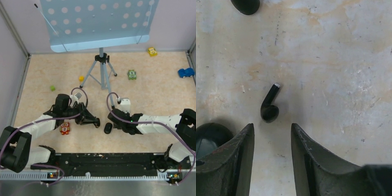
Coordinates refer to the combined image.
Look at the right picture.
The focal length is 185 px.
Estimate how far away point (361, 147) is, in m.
0.15
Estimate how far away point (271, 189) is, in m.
0.17
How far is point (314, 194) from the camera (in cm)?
6.4
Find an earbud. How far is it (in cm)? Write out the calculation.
Position in the image: (269, 110)
Endpoints: (268, 122), (271, 87)
Size in pixels = sqrt((271 - 268)**2 + (122 - 87)**2) = 35 px
Actual size ~ 2.9 cm
Distance from the camera = focal length * actual size / size in pixels = 185 * 2.9 / 35 = 15.3 cm
